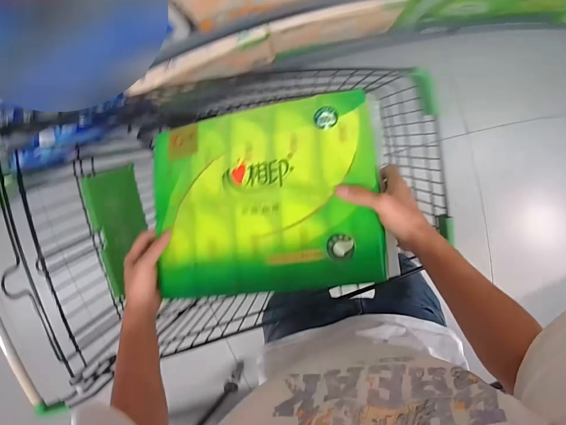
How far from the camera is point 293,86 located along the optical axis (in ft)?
3.987

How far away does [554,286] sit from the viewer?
1322mm

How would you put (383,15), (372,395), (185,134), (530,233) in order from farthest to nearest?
(530,233), (383,15), (185,134), (372,395)

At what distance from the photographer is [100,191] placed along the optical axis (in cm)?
65.2

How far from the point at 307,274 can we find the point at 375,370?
167mm

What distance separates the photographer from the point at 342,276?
444 mm

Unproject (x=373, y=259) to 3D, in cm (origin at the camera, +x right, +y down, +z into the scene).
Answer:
(11.2, 5.7, 43.3)

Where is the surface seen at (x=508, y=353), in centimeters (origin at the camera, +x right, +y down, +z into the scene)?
(25.3, 15.1, 32.0)

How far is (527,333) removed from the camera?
0.316 meters

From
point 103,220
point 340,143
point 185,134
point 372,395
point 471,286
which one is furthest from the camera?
point 103,220

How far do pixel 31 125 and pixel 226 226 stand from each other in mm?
711

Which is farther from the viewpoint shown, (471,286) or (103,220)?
(103,220)

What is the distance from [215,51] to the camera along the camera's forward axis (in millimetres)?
849

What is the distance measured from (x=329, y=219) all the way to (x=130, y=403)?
13.51 inches

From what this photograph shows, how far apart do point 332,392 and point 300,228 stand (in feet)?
0.720

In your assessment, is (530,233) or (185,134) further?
(530,233)

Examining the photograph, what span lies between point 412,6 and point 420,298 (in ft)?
2.802

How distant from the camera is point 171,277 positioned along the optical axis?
1.622 feet

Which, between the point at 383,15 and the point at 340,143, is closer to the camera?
the point at 340,143

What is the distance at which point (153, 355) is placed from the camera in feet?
1.437

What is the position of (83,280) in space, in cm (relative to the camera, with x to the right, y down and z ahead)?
(-37.7, 11.4, 58.8)

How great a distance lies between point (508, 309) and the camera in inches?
13.27

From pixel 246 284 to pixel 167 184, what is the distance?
0.194 m
